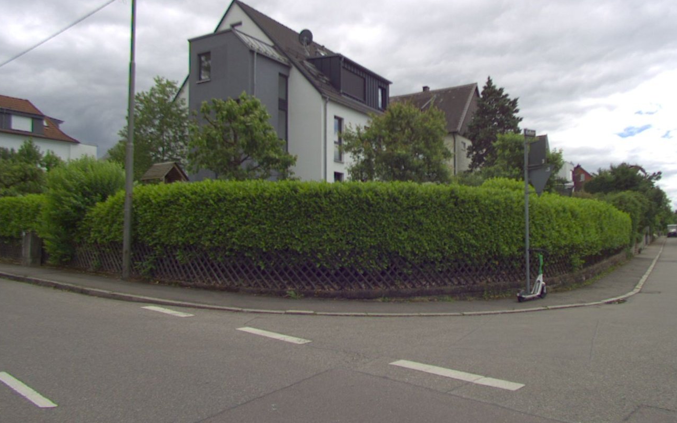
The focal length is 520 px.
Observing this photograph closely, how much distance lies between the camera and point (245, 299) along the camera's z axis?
35.4ft

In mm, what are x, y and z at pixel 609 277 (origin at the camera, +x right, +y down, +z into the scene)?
(10132, 2392, 18970)

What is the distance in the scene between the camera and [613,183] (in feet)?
195

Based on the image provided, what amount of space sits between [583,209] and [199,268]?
36.8 feet

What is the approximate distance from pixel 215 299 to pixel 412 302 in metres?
4.06

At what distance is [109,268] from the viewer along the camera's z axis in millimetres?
14426

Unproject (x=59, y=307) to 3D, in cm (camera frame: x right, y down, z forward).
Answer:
(-519, 174, 1015)

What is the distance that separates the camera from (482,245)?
39.4ft

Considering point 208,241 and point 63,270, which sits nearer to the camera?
point 208,241

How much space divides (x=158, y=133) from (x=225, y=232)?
19.7 metres

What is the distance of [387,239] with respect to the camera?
1120 cm

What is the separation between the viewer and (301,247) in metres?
11.1

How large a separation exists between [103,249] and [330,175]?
13708mm

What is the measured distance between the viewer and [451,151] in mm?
16393

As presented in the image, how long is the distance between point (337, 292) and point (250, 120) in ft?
20.0

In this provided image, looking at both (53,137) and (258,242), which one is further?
(53,137)

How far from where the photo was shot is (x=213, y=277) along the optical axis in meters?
11.7

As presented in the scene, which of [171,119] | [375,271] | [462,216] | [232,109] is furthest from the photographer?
[171,119]

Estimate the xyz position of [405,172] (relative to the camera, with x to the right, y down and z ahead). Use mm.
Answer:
(1942, -1087, 15035)

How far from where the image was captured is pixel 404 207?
11382 mm

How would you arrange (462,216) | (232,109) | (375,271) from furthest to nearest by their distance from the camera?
(232,109), (462,216), (375,271)

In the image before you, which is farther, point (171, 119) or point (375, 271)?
point (171, 119)

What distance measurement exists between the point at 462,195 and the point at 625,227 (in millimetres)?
17604
